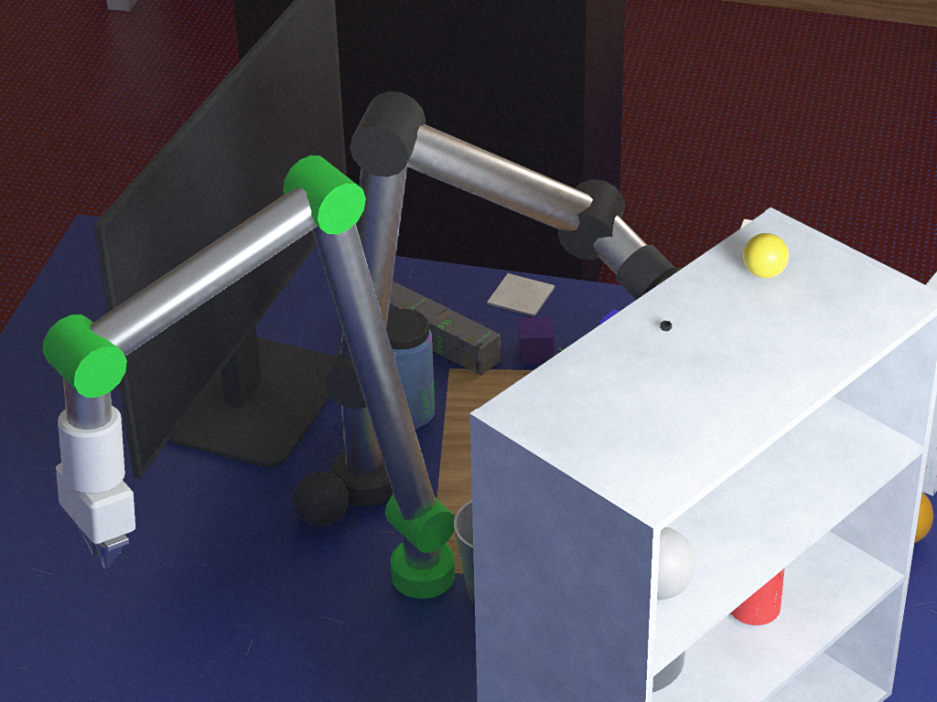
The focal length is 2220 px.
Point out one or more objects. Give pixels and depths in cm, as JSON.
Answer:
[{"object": "cube", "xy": [535, 340], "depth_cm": 283.8}, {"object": "monitor", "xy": [197, 209], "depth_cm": 251.4}]

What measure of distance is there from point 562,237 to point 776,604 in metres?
0.517

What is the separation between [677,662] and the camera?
217.3cm

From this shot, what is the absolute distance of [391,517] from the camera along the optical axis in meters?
2.502

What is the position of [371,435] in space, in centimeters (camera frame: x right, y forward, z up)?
(-11.5, 261.0, -10.0)

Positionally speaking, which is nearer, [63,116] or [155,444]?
[155,444]

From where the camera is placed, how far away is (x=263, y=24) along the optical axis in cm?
392.5

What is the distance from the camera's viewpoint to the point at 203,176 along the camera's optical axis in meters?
2.510

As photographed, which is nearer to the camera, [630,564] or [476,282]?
[630,564]

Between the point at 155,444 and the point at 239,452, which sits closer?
the point at 155,444

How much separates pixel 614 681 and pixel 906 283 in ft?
1.531

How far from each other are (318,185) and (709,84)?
2847 millimetres

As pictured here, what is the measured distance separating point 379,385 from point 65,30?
2.995 m

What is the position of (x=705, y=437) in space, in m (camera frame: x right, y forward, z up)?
(0.205, 1.924, -0.075)

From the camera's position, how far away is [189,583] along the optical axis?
101.08 inches

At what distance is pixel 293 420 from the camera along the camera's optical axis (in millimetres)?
2772

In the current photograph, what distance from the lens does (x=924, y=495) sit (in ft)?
8.439

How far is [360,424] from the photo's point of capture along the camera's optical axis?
8.520 feet
